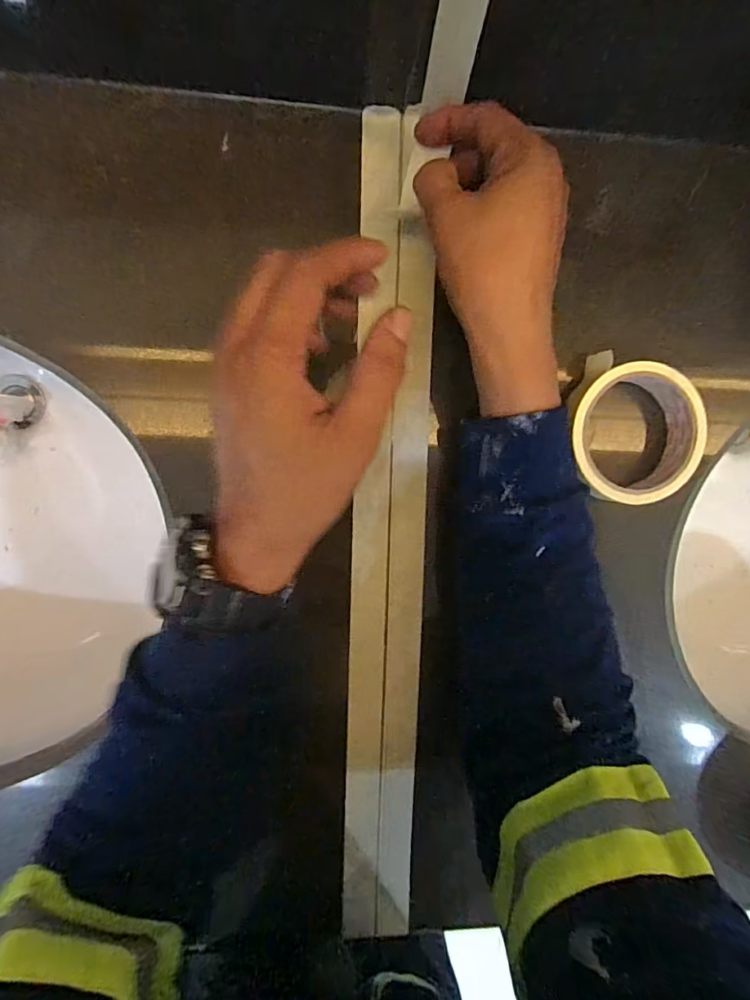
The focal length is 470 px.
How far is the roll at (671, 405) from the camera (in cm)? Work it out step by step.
Edge pixels: (637, 361), (637, 506)
True size ≈ 9.9 cm
Apparent size = 506 - 361 = 145 px
Depth = focal length · true size / apparent size = 470 · 9.9 / 145 = 32.1 cm
